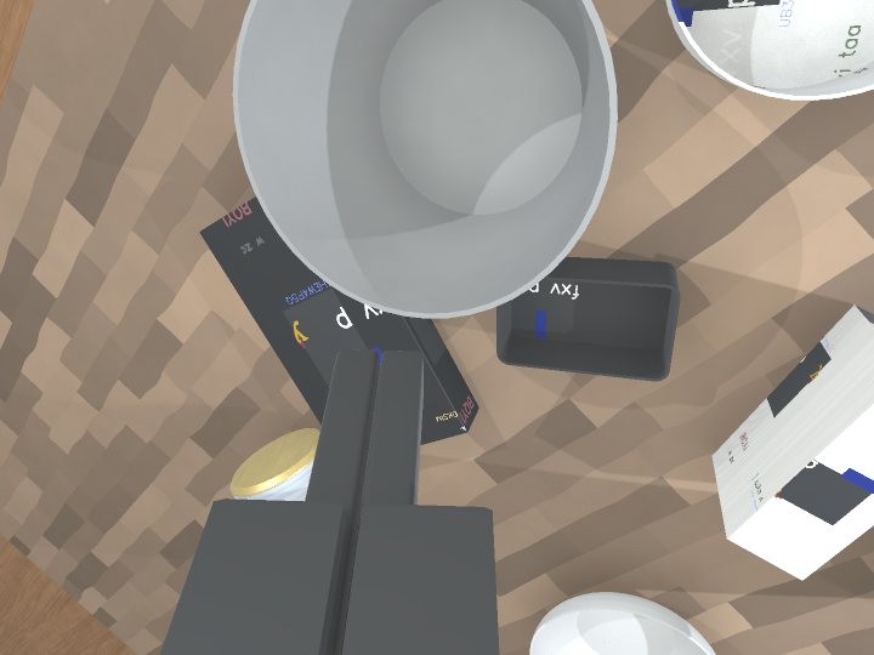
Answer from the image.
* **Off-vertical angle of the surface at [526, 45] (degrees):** 90
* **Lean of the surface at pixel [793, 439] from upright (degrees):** 0
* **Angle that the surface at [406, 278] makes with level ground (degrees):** 84
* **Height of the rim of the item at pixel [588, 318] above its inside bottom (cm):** 3.8
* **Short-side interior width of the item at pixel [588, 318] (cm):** 5.7
